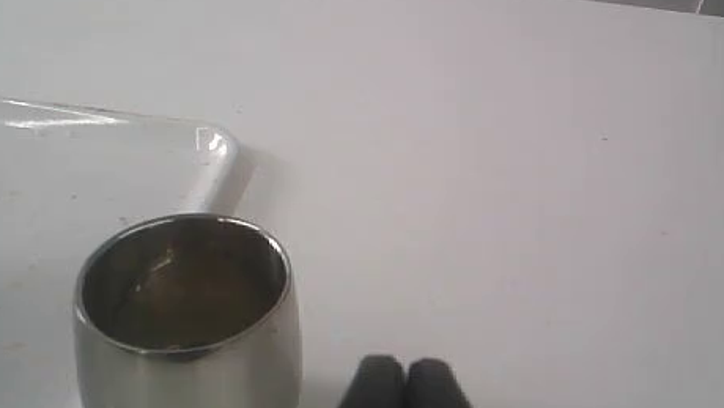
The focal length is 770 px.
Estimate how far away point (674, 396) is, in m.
0.342
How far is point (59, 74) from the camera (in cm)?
53.0
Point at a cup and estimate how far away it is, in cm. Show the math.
Location: (191, 399)
Edges: (78, 362), (299, 340)
Apparent size = √((299 − 78)² + (362 − 340)²) = 222 px
True size ≈ 7.3 cm
Depth = focal length × true size ÷ apparent size = 770 × 7.3 ÷ 222 = 25.3 cm
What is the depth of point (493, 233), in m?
0.425
